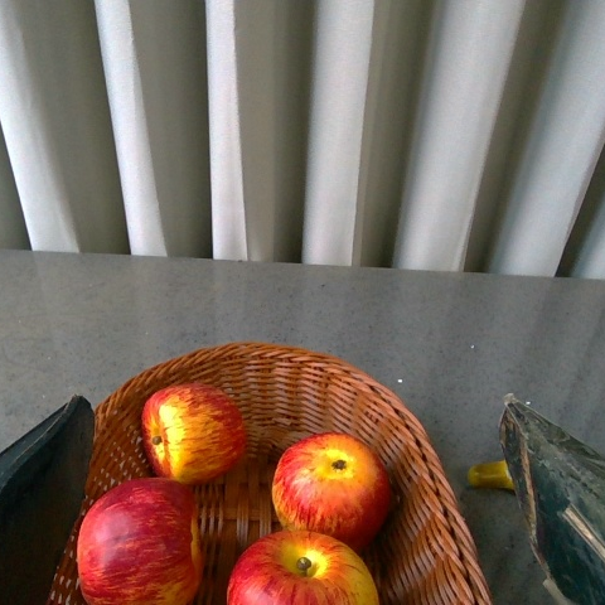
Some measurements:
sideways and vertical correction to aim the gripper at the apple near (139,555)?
left 59 millimeters / down 148 millimeters

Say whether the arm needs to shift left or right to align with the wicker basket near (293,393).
right

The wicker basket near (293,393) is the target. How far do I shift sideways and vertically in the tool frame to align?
right 29 millimeters / down 187 millimeters

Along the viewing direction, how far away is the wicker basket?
398 millimeters

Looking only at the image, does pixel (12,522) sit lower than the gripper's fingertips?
yes

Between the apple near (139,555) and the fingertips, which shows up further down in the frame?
the apple near (139,555)

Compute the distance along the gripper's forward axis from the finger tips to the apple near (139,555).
69 millimeters

